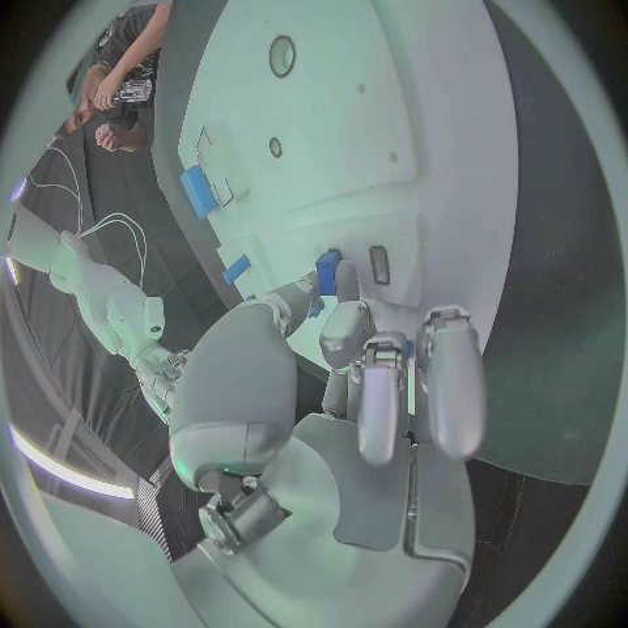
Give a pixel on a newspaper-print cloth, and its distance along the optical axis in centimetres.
Newspaper-print cloth not visible
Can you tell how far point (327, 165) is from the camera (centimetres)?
9.1
